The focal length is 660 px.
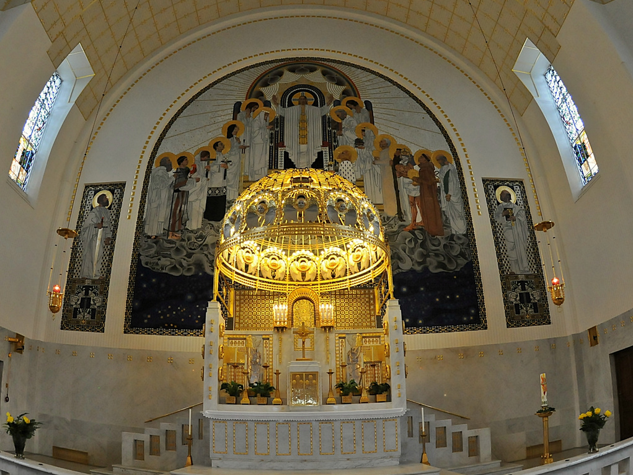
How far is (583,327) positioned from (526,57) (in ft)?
19.8

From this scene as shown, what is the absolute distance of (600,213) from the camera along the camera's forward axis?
1323 cm

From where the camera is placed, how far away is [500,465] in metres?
12.2

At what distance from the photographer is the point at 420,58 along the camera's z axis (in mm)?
16414

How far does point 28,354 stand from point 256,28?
30.9 feet

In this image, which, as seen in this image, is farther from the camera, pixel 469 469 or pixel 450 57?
pixel 450 57

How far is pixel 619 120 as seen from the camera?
39.6 feet

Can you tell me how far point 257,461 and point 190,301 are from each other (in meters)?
4.53

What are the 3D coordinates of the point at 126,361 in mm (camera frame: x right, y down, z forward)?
(-4000, 2611, 13710)

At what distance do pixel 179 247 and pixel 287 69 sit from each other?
539 centimetres

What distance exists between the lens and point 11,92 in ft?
40.7

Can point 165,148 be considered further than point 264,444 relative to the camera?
Yes

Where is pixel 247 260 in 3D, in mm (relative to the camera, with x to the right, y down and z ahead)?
(-1407, 475, 13359)

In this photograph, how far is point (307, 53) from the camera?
16.6 metres

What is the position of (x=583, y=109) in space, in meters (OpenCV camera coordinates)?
(5.25, -2.52, 13.05)

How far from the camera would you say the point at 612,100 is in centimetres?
1208

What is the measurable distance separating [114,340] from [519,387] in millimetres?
8552

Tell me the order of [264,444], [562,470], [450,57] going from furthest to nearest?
[450,57], [264,444], [562,470]

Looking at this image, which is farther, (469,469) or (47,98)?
(47,98)

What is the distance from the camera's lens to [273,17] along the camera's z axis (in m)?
16.5

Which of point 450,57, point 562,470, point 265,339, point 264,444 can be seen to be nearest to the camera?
point 562,470

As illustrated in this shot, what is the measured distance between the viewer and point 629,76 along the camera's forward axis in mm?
11332

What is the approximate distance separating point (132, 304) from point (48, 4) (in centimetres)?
622
